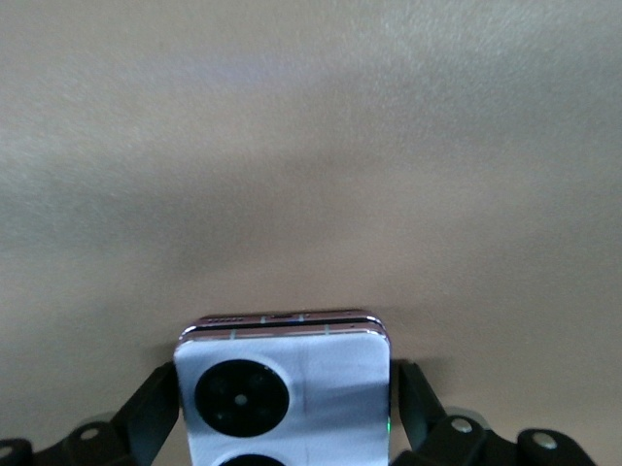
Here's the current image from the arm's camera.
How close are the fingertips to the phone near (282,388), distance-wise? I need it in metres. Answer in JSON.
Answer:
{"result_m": 0.033}
